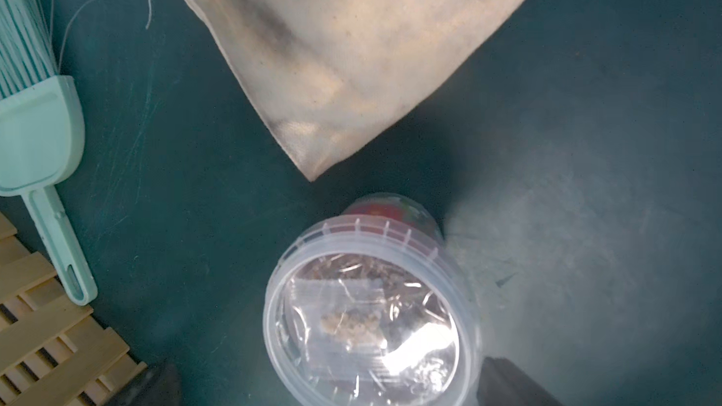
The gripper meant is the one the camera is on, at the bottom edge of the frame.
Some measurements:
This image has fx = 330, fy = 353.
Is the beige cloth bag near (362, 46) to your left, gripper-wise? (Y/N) N.
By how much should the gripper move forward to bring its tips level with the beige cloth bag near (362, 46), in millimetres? Approximately 82 millimetres.
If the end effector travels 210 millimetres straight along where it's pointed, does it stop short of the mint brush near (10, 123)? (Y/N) N.
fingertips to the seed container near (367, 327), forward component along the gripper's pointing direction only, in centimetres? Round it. Approximately 2 centimetres.
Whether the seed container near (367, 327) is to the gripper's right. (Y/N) Y.
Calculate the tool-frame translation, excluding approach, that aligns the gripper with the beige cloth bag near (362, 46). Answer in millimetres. Right 14 millimetres, then up 79 millimetres.
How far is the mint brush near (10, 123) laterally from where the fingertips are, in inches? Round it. Left 8 inches.
